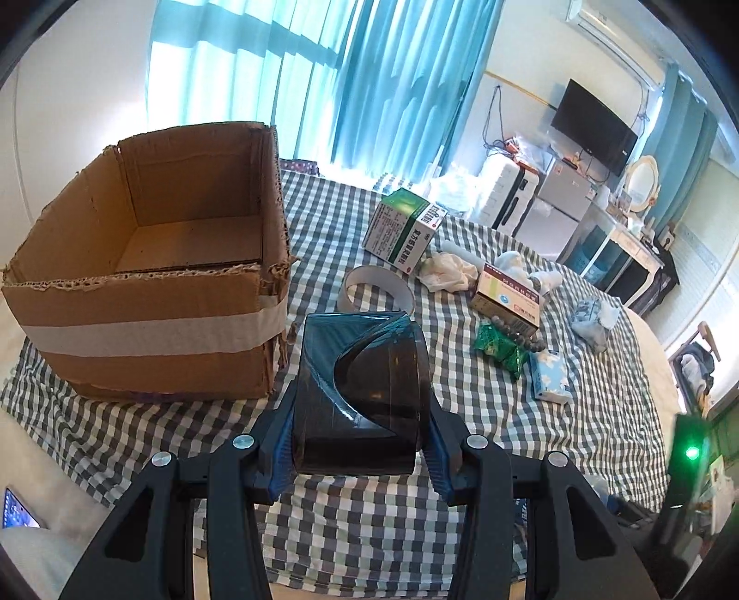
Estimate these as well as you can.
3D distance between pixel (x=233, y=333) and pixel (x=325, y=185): 14.7 in
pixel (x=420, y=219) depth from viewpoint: 12.1 in
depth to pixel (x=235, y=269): 4.4 in
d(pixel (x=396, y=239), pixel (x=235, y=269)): 9.8 in
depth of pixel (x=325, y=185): 17.1 in
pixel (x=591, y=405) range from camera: 10.8 in
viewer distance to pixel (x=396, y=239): 13.0 in
